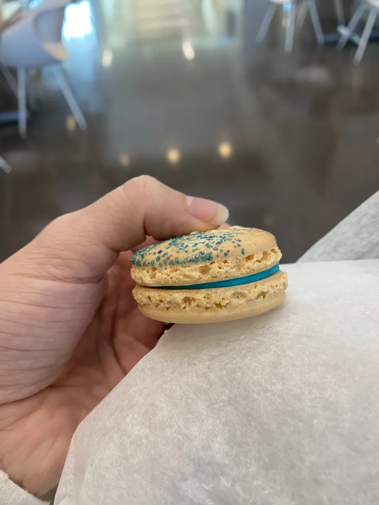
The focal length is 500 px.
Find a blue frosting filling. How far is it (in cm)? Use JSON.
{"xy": [229, 281], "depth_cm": 15.3}
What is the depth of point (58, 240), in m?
0.191
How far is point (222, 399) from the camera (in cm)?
14.4
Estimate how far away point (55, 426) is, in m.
0.197
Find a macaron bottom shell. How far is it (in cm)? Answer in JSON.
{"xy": [212, 302], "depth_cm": 15.2}
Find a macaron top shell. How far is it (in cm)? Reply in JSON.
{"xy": [205, 257], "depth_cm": 14.9}
